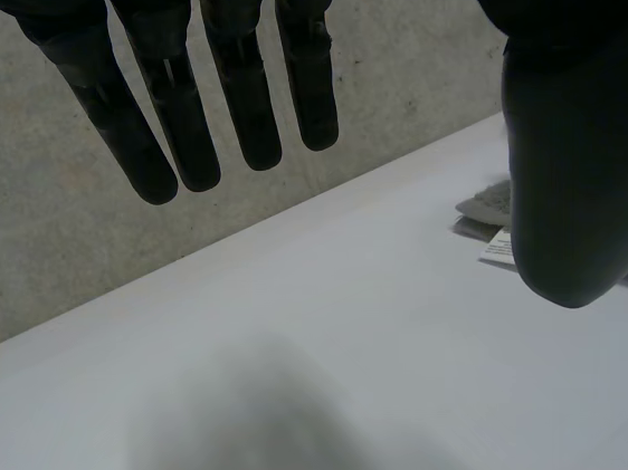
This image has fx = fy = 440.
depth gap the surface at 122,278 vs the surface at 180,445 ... 36.1 centimeters
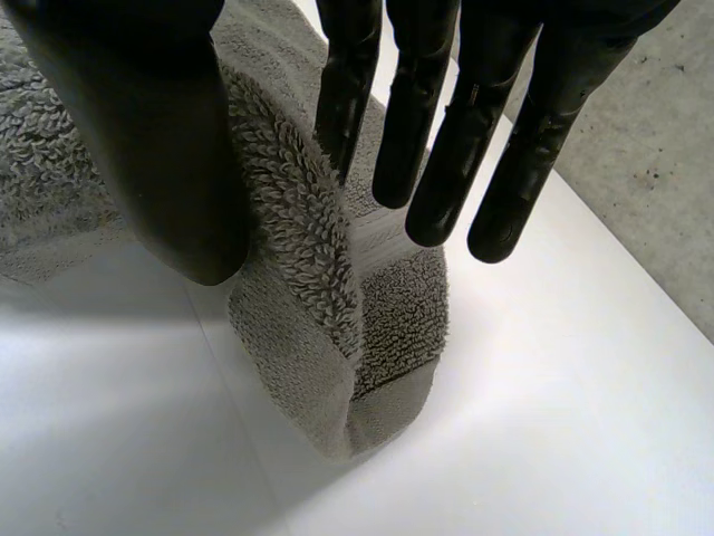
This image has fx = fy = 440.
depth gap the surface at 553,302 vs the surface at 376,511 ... 18.5 centimeters
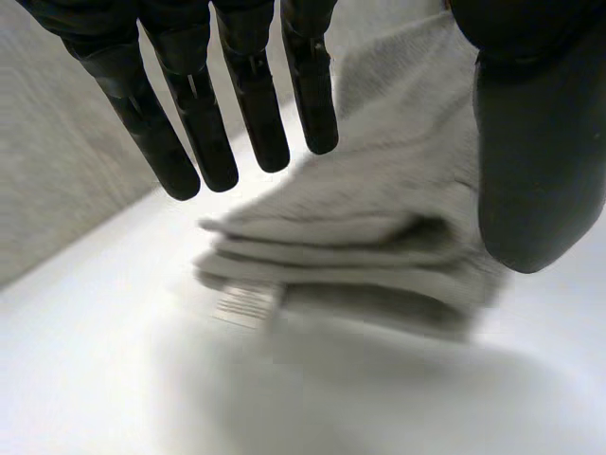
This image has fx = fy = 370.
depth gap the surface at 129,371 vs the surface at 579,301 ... 5.3 centimeters
